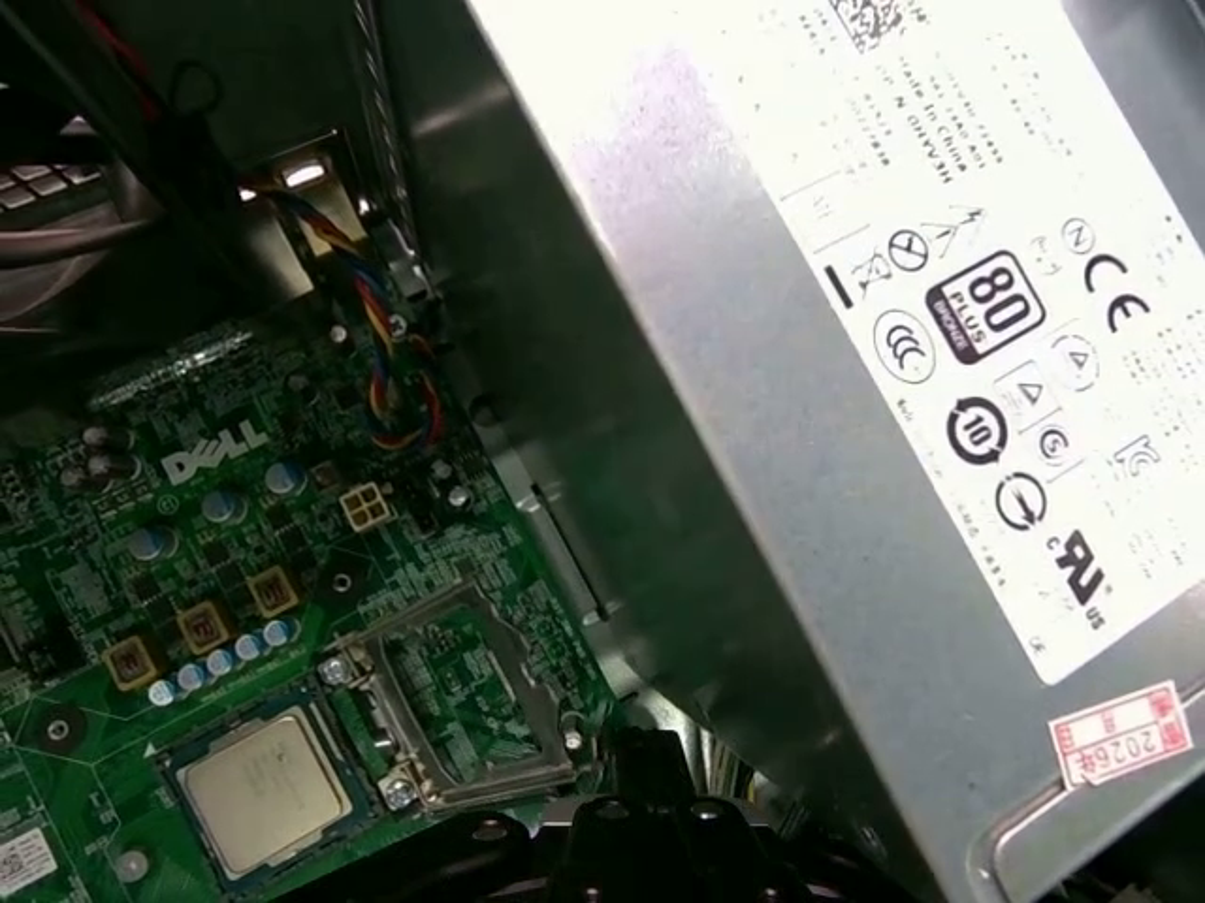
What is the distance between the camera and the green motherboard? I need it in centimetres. 18.4 centimeters or so.
